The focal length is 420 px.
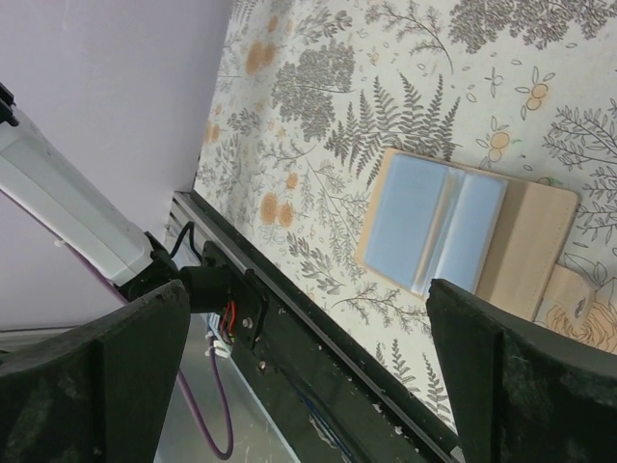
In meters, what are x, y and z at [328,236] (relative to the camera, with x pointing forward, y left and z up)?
(0.417, -0.020, -0.005)

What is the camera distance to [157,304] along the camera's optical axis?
0.389 ft

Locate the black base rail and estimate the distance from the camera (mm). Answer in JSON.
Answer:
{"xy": [332, 338], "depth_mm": 403}

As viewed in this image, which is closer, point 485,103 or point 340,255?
point 485,103

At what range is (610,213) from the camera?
22.3cm

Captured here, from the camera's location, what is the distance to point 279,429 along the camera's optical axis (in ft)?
1.506

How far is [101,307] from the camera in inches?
31.93

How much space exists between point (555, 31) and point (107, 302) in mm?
821

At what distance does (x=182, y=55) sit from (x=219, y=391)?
548 millimetres

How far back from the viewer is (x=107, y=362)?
8.9cm

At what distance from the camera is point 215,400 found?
1.920 feet

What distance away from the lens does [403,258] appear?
0.320 metres

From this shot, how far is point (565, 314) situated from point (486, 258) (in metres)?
0.058

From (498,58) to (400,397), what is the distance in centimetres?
26.2

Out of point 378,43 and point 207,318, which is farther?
point 207,318

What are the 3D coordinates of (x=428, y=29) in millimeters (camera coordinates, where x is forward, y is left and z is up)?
(332, -96, 161)

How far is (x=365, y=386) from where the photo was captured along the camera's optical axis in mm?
363

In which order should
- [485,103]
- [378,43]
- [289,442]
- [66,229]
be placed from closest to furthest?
[485,103] → [378,43] → [66,229] → [289,442]
